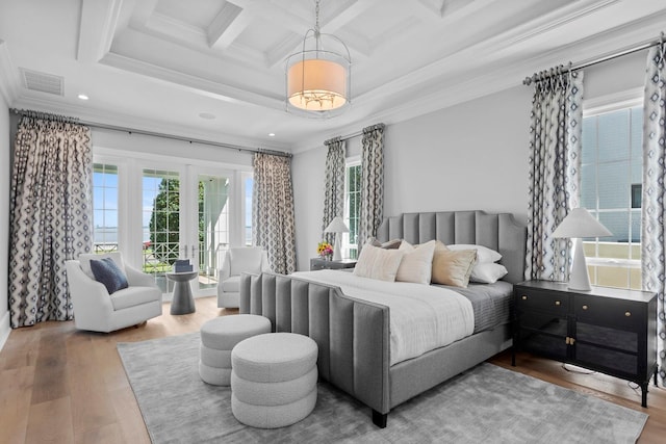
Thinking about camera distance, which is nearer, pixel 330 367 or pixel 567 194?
pixel 330 367

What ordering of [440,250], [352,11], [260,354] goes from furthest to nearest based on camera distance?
[440,250] → [352,11] → [260,354]

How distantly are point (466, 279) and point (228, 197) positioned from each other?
14.3 feet

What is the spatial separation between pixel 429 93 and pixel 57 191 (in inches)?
183

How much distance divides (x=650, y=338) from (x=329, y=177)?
420cm

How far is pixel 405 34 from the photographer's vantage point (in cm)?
321

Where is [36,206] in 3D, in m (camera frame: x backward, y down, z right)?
(-4.20, -0.18, -3.50)

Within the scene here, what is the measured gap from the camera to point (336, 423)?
2051 millimetres

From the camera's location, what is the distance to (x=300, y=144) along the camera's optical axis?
21.0 feet

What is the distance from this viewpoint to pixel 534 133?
3.27m

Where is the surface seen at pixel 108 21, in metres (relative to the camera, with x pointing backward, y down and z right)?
(-2.73, -1.54, -1.72)

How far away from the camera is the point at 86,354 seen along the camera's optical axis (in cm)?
322

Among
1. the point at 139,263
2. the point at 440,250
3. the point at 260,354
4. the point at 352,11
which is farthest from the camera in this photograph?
the point at 139,263

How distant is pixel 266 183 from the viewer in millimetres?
6227

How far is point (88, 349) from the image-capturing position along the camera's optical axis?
131 inches

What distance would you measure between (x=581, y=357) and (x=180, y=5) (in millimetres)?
4142

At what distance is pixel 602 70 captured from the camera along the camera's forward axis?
9.68ft

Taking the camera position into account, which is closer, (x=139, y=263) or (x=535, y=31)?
(x=535, y=31)

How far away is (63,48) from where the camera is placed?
3.11 meters

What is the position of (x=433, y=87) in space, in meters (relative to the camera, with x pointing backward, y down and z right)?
(-4.02, -1.52, 1.13)

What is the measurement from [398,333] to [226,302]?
3.30m

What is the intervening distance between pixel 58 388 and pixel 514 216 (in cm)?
405
